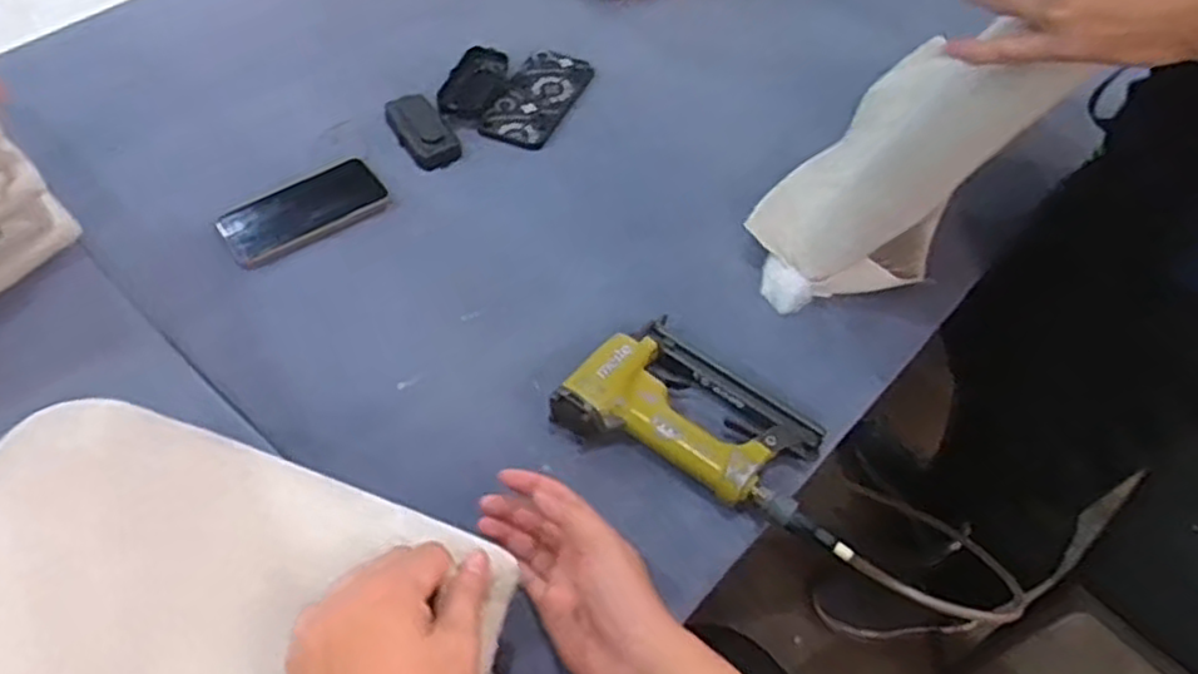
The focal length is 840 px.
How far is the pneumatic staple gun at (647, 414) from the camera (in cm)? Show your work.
Edge pixels: (580, 363), (758, 486)
True size across the line of sight: about 17.6 cm
Apparent size = sqrt((758 - 580)^2 + (486 - 363)^2) = 216 px
Distance = focal length * true size / apparent size = 840 * 17.6 / 216 = 68.4 cm
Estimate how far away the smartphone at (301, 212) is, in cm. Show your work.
Edge pixels: (226, 246), (379, 178)
True size across the line of sight: about 16.4 cm
Apparent size = sqrt((379 - 226)^2 + (246 - 178)^2) = 167 px
Distance = focal length * true size / apparent size = 840 * 16.4 / 167 = 82.5 cm
